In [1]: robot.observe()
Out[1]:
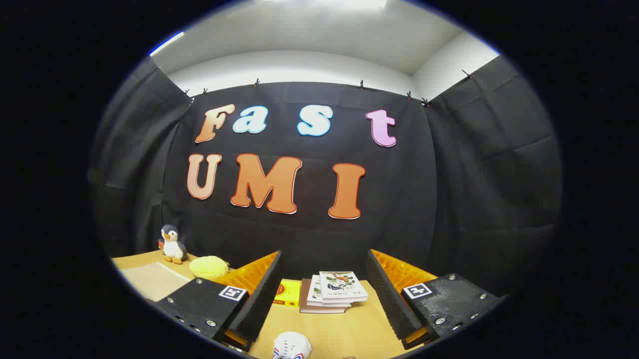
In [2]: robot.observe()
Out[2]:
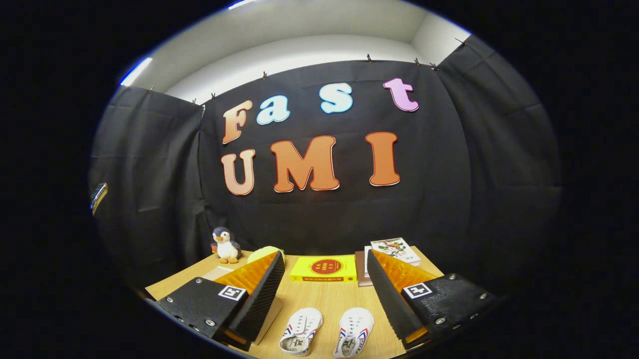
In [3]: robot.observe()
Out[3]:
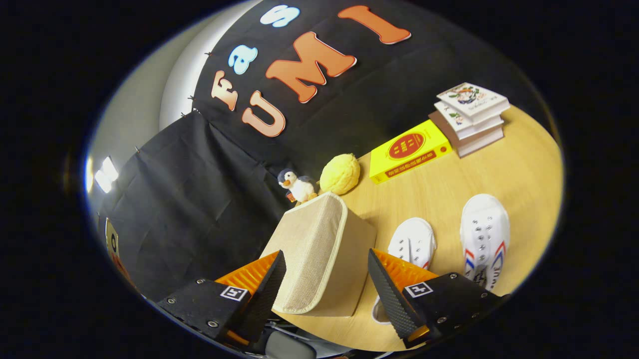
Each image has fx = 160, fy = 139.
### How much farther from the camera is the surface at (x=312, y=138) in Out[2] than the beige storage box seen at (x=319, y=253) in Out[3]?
59.5 cm

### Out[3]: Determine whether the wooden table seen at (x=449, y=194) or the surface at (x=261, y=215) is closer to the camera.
the wooden table seen at (x=449, y=194)

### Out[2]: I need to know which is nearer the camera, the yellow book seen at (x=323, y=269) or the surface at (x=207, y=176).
the yellow book seen at (x=323, y=269)

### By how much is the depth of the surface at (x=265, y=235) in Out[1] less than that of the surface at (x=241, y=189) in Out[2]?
17.6 cm

